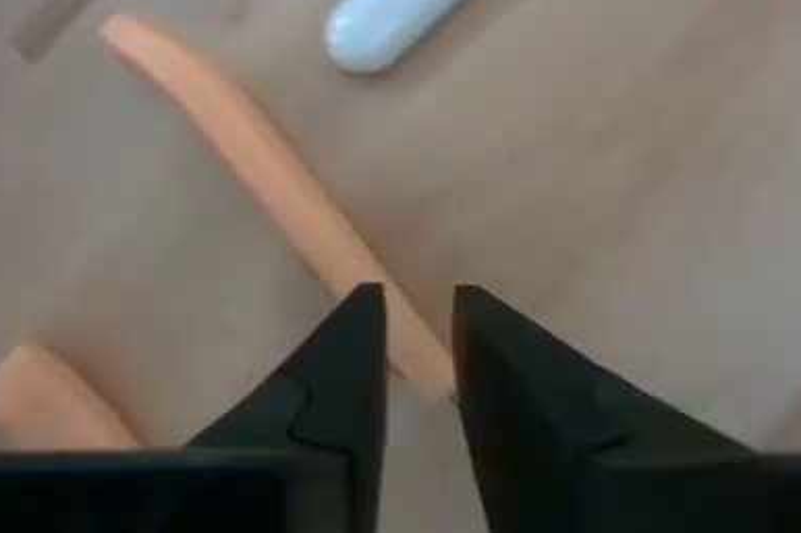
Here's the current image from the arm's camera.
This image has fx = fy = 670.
lateral offset of the orange-handled fork located at (250,156) from the gripper fingers? Answer in centimetres. Return JSON. Use signs: + is right. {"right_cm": -3.4}
How far must you still advance to be level with the orange-handled fork located at (250,156)? Answer in centimetres. Return JSON. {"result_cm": 4.3}
From the gripper's perspective, how far above or below its aim is the orange-handled fork located at (250,156)? Answer in centimetres. Return JSON. Positive means up. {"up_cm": 1.4}
